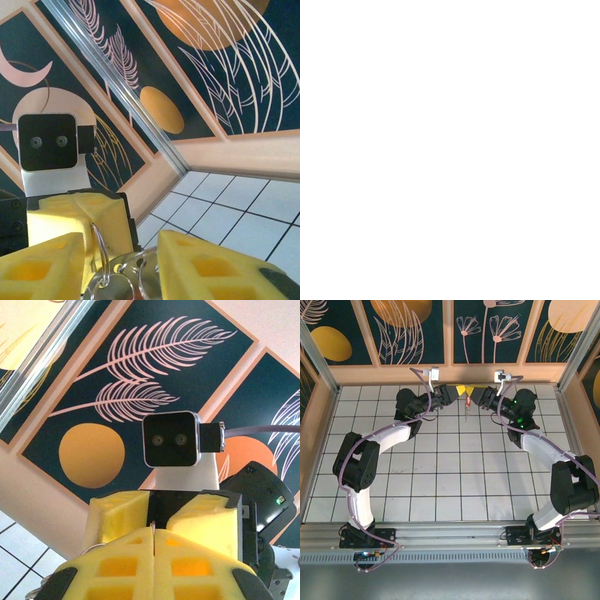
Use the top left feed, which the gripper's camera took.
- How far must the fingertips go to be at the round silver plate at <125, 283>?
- Straight-line range from the fingertips to the round silver plate at <125, 283>: 2.7 centimeters.
